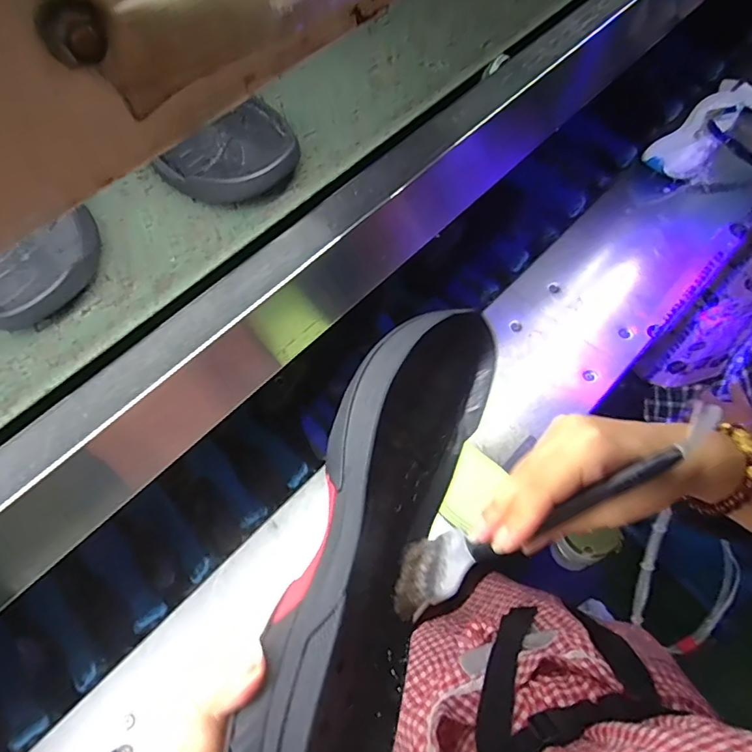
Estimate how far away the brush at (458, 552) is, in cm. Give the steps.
Edges: (393, 594), (716, 405)
Actual size parallel to the image plane ≈ 21.5 cm
Size in the image = sqrt((716 - 393)^2 + (594 - 405)^2) = 374 px
Focal length ≈ 500 px
Distance from the camera = focal length * actual size / size in the image = 500 * 21.5 / 374 = 28.7 cm
